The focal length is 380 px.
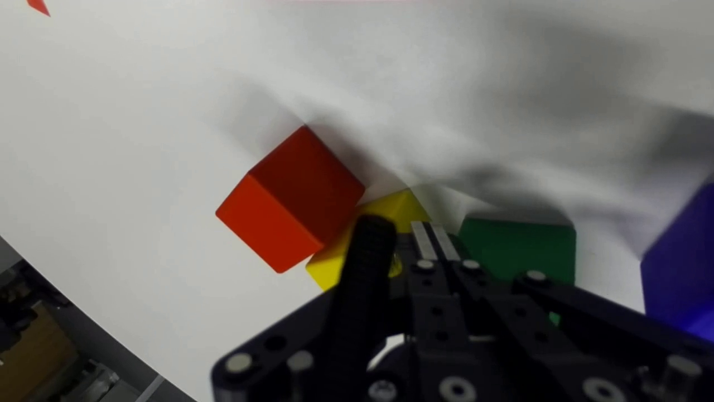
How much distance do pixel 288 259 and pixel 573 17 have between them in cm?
16.1

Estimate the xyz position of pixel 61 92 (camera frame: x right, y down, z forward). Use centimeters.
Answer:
(-22.9, -8.5, 30.1)

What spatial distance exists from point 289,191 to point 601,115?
0.134 m

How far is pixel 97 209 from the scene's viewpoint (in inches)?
16.00

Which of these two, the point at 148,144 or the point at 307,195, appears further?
the point at 148,144

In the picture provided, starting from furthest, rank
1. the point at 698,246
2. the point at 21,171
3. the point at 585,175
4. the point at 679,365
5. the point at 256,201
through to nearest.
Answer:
1. the point at 21,171
2. the point at 256,201
3. the point at 585,175
4. the point at 698,246
5. the point at 679,365

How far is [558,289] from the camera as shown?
0.114 m

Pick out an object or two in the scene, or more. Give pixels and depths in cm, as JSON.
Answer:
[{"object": "green cube", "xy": [519, 246], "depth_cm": 17.4}, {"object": "red cube", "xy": [289, 201], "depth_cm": 18.3}, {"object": "yellow cube", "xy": [399, 210], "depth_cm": 19.4}, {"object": "white tabletop", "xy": [122, 122], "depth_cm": 28.8}]

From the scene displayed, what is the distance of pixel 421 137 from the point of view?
7.19 inches

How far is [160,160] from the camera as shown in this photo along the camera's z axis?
29.6 cm

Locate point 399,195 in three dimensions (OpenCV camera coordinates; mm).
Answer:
(26, -3, 204)

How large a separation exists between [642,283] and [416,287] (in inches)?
4.68

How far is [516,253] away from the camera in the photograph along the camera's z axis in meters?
0.171

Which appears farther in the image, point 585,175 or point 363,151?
point 363,151

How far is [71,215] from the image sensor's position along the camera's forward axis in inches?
17.80

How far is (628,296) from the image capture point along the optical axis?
18.5 cm

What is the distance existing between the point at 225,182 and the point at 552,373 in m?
0.243

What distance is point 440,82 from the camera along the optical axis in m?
0.163
